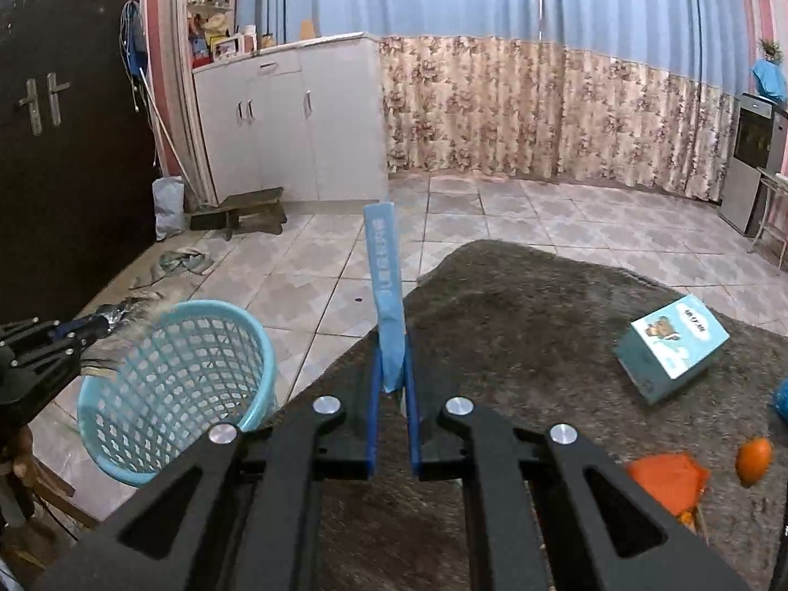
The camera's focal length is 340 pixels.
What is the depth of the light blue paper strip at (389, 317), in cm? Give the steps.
Actual size ≈ 6.0 cm
Opposite edges: (378, 203), (396, 390)
Size in pixels = sqrt((396 - 378)^2 + (390 - 203)^2) = 188 px
Depth = focal length * actual size / size in pixels = 340 * 6.0 / 188 = 10.9 cm
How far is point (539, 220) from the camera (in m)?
1.66
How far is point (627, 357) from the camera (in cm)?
25.2
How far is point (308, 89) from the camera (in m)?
1.46
